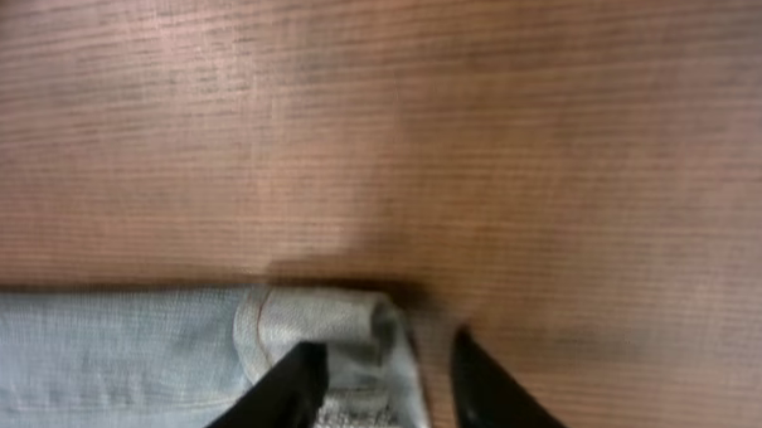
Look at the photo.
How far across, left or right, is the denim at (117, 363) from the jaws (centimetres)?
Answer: Left: 7.4 centimetres
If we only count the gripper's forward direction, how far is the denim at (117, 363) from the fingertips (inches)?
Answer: About 0.4 inches
